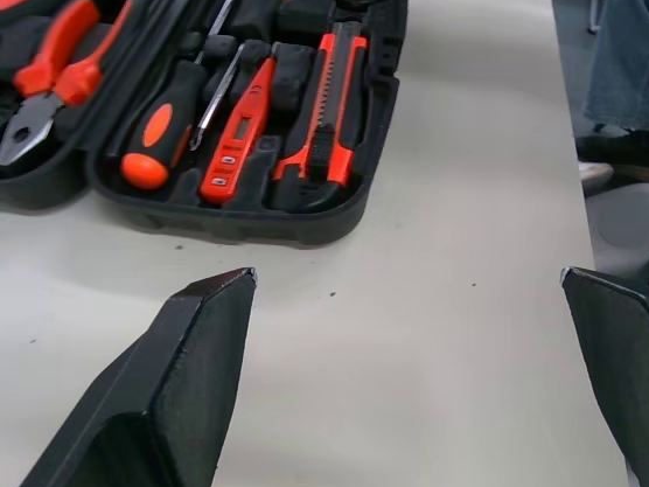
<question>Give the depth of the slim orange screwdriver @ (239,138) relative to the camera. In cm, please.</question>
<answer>23.6 centimeters.</answer>
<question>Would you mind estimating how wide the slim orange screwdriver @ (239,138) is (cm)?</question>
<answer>1.8 centimeters.</answer>
